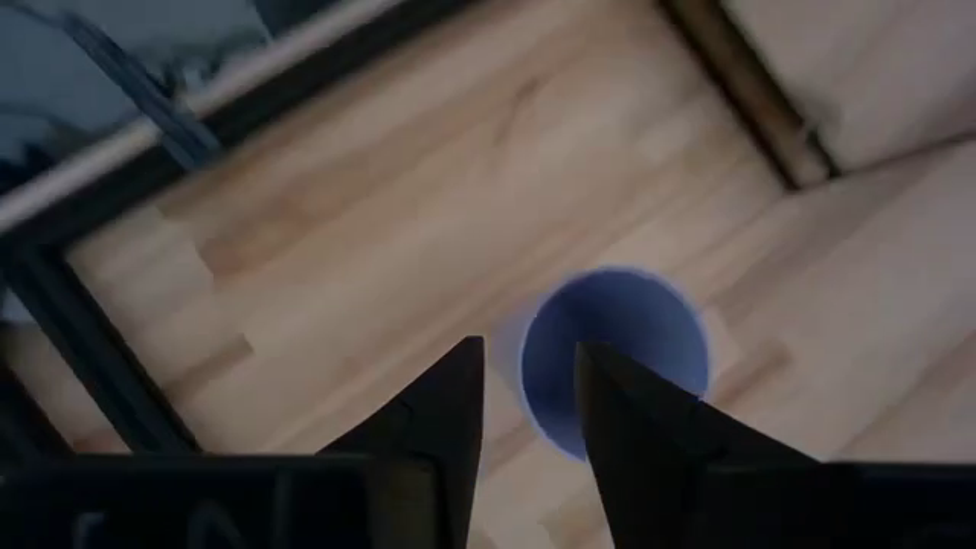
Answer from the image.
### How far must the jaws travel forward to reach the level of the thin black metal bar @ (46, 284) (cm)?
15 centimetres

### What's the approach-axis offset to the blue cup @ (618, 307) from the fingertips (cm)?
10 centimetres

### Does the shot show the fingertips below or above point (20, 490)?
Above

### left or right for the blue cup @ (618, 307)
Right

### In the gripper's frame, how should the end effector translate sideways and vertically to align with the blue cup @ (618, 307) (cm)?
Right by 4 centimetres, down by 3 centimetres

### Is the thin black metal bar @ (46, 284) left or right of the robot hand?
Left

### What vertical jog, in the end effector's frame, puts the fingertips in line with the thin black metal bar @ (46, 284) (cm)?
Down by 4 centimetres

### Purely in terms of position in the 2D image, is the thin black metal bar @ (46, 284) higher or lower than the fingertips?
Higher

